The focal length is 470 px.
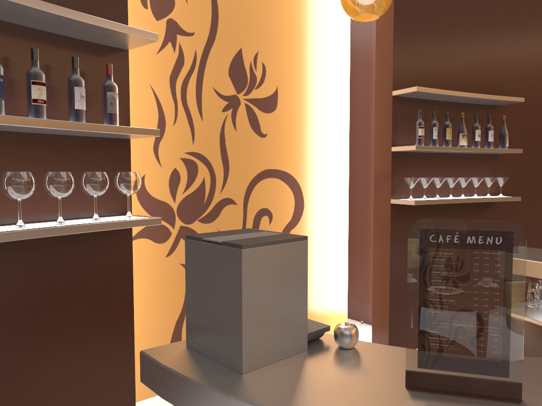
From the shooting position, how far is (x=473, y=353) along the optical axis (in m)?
1.11

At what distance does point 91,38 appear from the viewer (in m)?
2.16

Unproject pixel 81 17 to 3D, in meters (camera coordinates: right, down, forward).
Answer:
(-0.77, -0.76, 1.91)

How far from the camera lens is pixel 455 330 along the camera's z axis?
1.11 m

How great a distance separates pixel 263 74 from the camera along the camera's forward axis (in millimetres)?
3883

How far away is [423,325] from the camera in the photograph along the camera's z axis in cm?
113

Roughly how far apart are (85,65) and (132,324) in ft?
4.31

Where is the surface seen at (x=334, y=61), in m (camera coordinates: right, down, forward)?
(0.60, -1.33, 4.40)

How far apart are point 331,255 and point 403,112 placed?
1498 millimetres

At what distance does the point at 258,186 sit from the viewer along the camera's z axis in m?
3.91

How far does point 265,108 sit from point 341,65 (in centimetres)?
104

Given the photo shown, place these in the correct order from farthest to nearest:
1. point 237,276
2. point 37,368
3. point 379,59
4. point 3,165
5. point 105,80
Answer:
point 379,59
point 105,80
point 37,368
point 3,165
point 237,276

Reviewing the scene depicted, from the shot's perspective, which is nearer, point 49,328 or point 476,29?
point 49,328

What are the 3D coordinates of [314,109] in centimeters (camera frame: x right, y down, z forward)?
(40, -85, 427)

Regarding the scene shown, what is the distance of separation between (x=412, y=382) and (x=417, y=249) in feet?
1.07

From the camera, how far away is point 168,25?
131 inches

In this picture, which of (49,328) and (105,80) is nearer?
(49,328)

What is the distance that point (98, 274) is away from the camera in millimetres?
2292

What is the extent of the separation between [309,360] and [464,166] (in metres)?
3.40

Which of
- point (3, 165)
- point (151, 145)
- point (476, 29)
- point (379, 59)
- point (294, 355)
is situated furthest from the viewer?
point (476, 29)

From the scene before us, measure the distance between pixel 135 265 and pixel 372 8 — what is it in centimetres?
223

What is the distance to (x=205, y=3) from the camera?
11.5 feet
